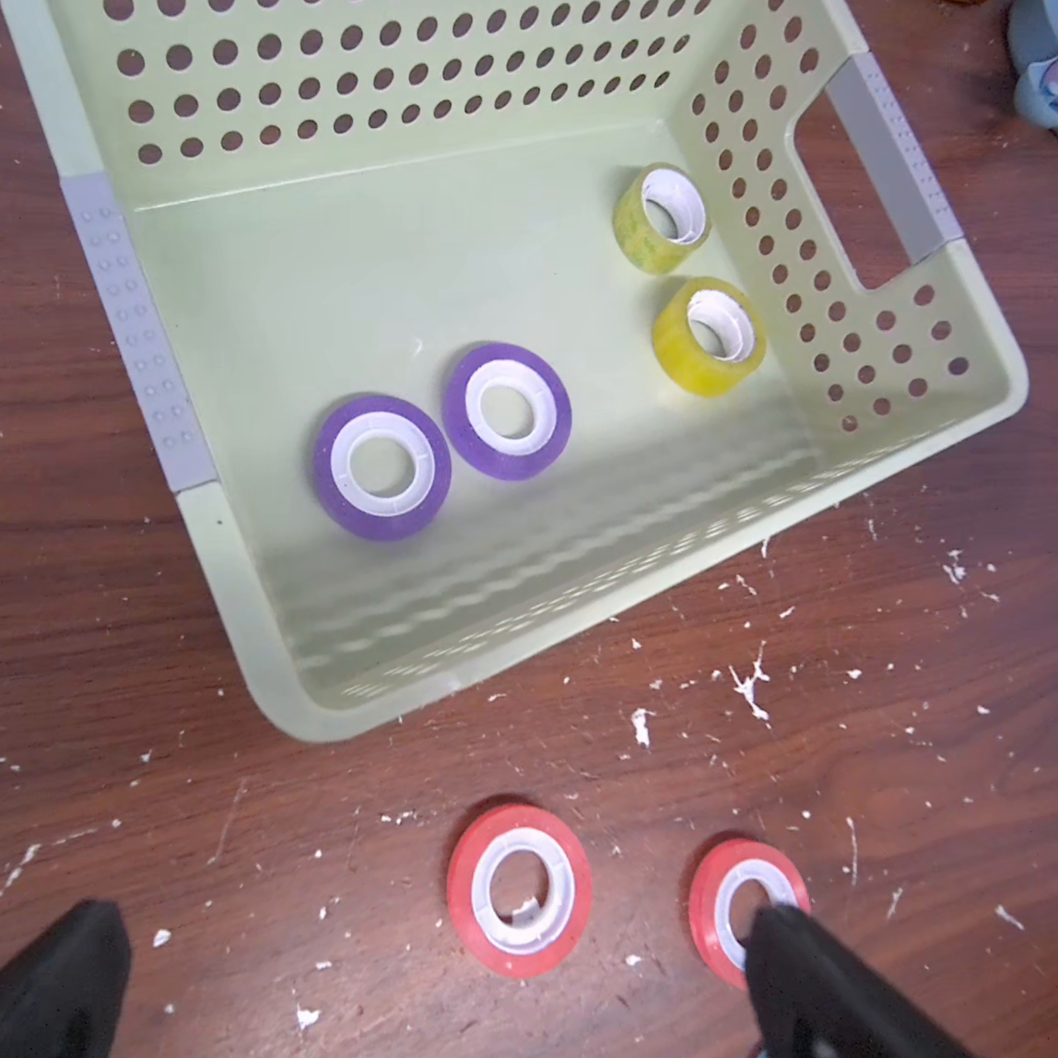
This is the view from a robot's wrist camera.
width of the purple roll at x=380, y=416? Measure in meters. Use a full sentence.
The real-world width of the purple roll at x=380, y=416 is close to 0.05 m.
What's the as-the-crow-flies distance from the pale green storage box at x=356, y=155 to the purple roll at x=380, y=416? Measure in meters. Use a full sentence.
From the pale green storage box at x=356, y=155 to the purple roll at x=380, y=416 it is 0.11 m.
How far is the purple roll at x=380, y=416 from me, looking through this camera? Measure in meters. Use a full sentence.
Along the camera's viewing axis, the purple roll at x=380, y=416 is 0.25 m out.
